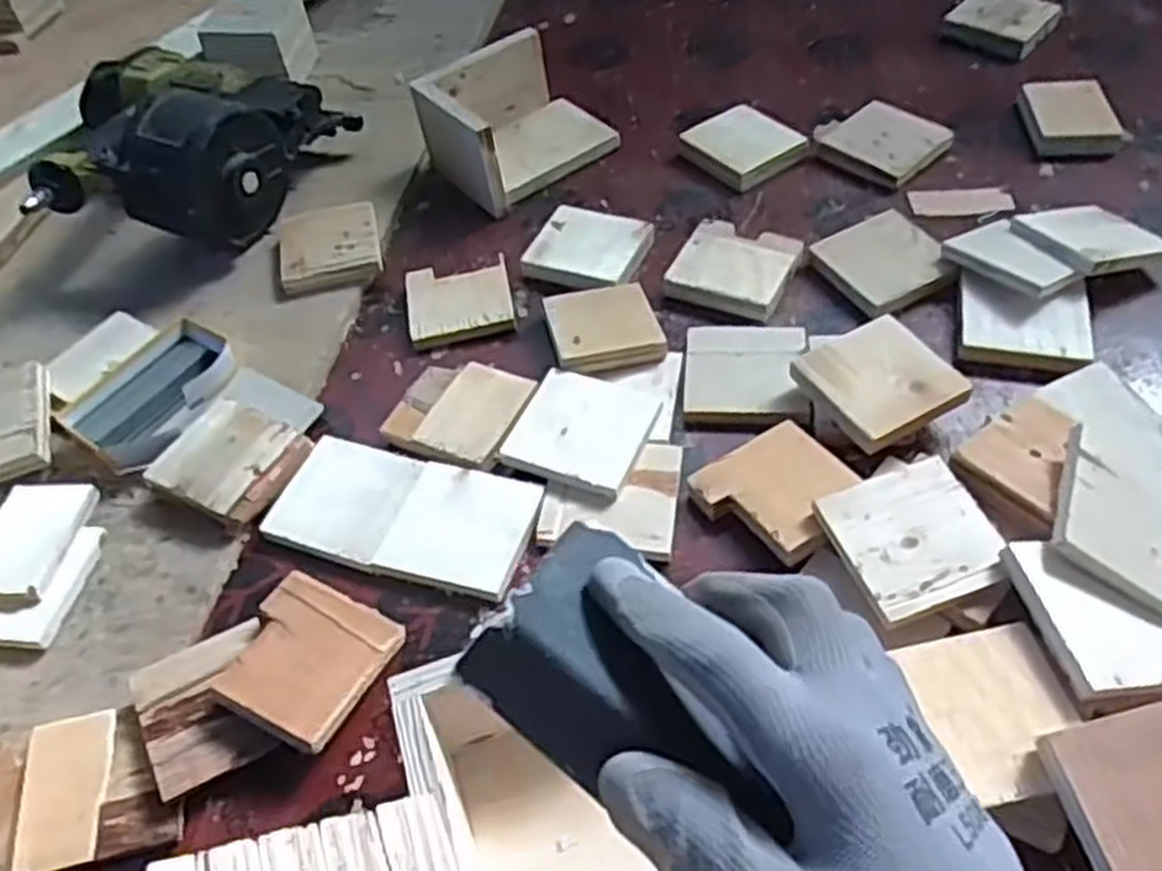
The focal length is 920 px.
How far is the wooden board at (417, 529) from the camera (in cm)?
63.5
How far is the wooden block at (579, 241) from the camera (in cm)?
79.2
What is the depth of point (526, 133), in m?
0.844
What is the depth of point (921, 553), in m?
0.548
